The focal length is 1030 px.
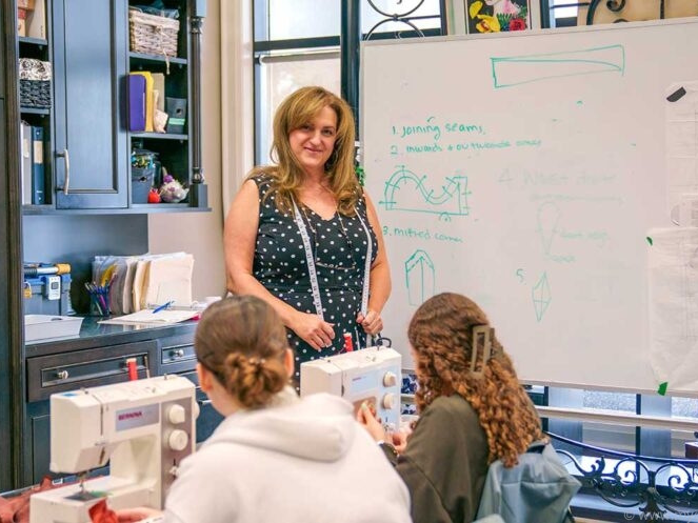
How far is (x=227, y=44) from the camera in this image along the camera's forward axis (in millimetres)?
4891

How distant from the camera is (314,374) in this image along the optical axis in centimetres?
222

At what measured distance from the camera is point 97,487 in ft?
6.05

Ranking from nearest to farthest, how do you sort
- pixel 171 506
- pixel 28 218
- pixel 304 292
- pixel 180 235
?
1. pixel 171 506
2. pixel 304 292
3. pixel 28 218
4. pixel 180 235

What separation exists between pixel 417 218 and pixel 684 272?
842 mm

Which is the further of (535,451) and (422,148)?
(422,148)

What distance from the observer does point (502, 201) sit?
3.19 metres

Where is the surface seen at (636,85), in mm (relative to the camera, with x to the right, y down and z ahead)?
(848, -518, 3025)

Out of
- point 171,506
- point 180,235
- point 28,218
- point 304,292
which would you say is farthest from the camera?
point 180,235

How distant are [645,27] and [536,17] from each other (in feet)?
1.48

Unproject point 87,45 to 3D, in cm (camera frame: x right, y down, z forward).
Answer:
(-97, -80, 382)

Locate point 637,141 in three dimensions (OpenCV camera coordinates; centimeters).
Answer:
(85, -35, 303)

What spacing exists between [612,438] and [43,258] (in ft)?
7.94

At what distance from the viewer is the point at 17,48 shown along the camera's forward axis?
3.29 meters

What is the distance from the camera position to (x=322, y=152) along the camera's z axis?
2891 millimetres

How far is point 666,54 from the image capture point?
9.79 feet

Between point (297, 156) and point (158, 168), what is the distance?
1526 millimetres

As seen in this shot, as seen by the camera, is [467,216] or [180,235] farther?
[180,235]

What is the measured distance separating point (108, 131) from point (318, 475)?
2677 mm

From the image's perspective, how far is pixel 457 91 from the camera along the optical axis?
10.7 ft

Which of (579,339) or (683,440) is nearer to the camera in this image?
(579,339)

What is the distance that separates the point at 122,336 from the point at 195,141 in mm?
1008

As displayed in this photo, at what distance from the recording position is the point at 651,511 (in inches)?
128
